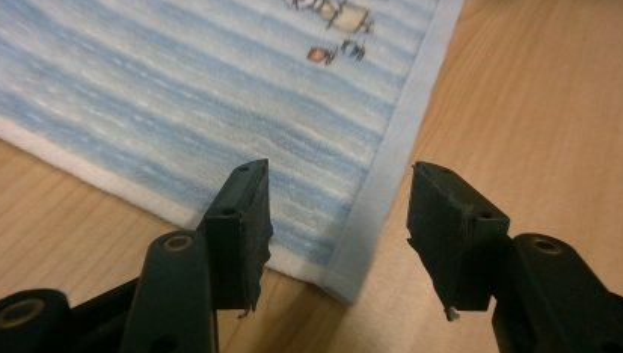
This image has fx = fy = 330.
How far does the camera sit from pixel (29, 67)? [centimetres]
13.9 centimetres
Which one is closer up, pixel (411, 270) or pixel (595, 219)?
pixel (411, 270)
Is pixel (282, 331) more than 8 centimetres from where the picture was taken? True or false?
true
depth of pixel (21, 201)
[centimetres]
11.7 centimetres
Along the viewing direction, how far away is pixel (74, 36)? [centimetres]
14.9 centimetres
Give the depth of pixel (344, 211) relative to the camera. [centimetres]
13.3 centimetres
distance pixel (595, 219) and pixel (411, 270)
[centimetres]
9.7 centimetres
